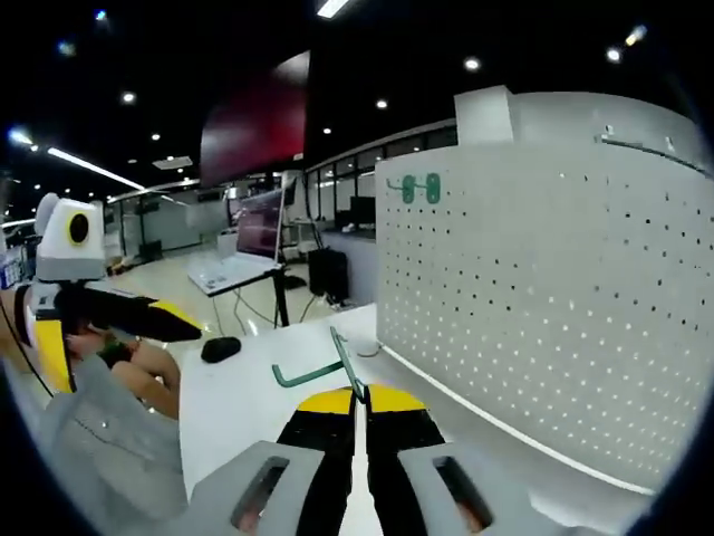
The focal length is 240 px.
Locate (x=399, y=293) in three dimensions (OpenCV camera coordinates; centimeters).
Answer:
(6.9, 3.0, 41.4)

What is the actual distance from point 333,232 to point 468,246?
269.3 cm

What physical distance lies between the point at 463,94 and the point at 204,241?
20.215 ft

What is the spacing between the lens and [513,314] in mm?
236

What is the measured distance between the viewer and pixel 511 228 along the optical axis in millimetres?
222

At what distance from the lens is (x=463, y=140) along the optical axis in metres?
2.236

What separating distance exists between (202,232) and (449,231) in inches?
247.43

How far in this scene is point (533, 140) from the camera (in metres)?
1.726

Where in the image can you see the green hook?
[326, 365]

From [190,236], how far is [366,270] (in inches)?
198.56

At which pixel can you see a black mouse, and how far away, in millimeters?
(219, 350), 425 millimeters

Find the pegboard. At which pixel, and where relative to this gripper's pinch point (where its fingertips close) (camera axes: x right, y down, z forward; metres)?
[547, 302], offset (0.191, -0.027, 0.069)

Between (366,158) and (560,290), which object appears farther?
(366,158)

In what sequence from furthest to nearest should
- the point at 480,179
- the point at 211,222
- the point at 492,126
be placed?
the point at 211,222 > the point at 492,126 > the point at 480,179

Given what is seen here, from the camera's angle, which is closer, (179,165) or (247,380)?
(247,380)

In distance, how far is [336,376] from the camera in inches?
15.80

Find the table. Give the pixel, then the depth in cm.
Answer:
(239, 403), 31.4 cm

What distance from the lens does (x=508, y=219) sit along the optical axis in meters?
0.224

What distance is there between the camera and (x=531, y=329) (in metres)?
0.216

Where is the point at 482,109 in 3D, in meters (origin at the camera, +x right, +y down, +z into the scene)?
(1.365, -1.866, 1.896)

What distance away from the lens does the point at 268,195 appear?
73.7cm
